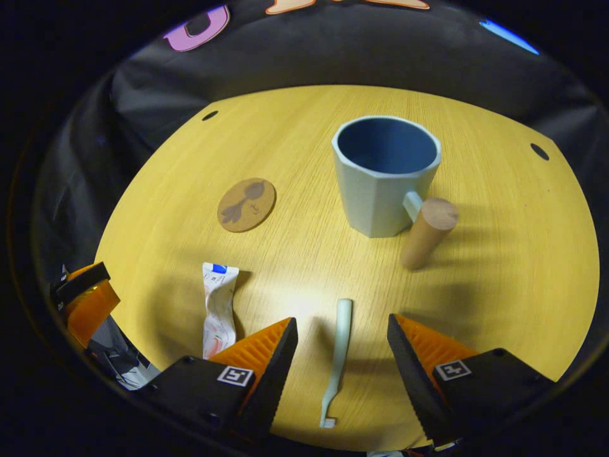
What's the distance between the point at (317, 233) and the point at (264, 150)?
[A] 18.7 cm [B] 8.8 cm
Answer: A
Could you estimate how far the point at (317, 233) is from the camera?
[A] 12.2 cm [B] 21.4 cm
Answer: B
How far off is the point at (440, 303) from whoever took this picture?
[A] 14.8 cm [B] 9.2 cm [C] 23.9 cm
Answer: A
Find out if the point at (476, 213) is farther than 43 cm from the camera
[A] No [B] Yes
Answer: A
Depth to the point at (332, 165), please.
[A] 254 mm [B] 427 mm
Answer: A
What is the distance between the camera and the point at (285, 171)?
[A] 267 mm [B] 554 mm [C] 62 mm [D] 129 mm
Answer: A
